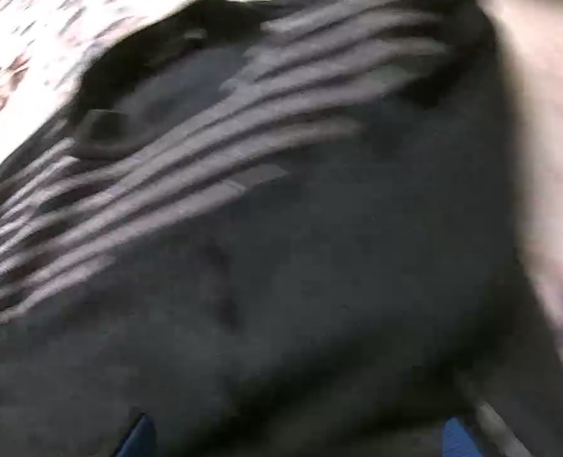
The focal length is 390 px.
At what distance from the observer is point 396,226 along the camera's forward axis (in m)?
0.160

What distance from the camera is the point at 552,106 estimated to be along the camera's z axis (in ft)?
0.615

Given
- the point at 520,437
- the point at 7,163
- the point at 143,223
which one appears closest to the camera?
the point at 520,437

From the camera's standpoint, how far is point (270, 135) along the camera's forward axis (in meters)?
0.205

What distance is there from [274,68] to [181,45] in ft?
0.361

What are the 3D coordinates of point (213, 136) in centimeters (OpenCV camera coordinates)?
(-3.9, -5.5, 22.3)

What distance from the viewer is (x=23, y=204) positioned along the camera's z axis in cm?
28.6

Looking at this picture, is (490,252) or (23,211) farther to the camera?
(23,211)

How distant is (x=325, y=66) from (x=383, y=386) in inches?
6.71

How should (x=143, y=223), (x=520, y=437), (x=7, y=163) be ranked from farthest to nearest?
(x=7, y=163) → (x=143, y=223) → (x=520, y=437)

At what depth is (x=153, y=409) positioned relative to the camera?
0.544ft

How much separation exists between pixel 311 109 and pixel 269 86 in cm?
3.6

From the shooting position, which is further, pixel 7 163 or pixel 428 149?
pixel 7 163

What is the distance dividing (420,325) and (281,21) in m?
0.217

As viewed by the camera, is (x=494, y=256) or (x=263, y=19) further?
(x=263, y=19)

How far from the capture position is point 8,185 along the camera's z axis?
1.023 ft

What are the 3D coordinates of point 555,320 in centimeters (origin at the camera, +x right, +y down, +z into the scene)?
(13.7, 3.9, 15.4)

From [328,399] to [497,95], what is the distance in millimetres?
182

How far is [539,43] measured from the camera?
202 millimetres

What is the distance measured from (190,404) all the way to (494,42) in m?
0.272

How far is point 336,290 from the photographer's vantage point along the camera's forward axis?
0.510 ft

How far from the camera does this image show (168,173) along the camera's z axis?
0.227 meters

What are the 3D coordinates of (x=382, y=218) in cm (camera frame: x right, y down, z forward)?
(4.3, -0.5, 16.3)
